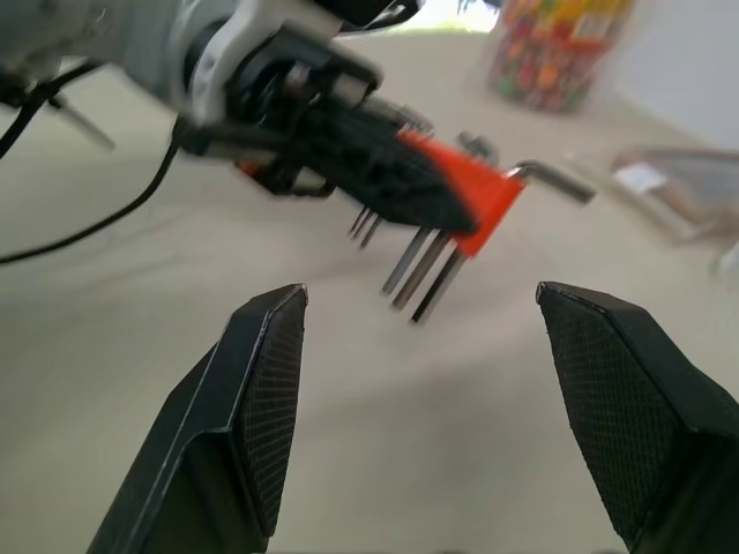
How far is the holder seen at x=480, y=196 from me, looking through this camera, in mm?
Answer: 162 mm
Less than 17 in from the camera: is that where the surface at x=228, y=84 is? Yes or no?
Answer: Yes
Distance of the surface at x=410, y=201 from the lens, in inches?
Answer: 6.6 in
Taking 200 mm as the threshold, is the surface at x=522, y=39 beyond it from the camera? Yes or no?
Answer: Yes
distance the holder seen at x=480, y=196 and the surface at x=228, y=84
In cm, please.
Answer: 10.6 cm
